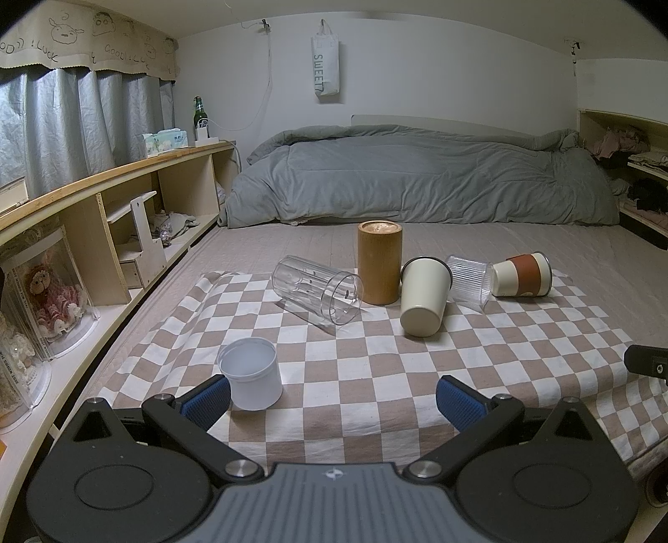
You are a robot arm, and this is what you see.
### Where in the image can you see a small white cup?
column 251, row 374

### Locate a checked cloth with one point.
column 376, row 376

### What distance is the spot at pixel column 367, row 38 from the camera at?
It's about 104.5cm away.

### Give the pixel coordinates of the grey duvet.
column 418, row 180

### Find a cream cup and give the pixel.
column 424, row 303

### What's the distance to the spot at pixel column 231, row 234 from the camera position?
101.1cm or so.

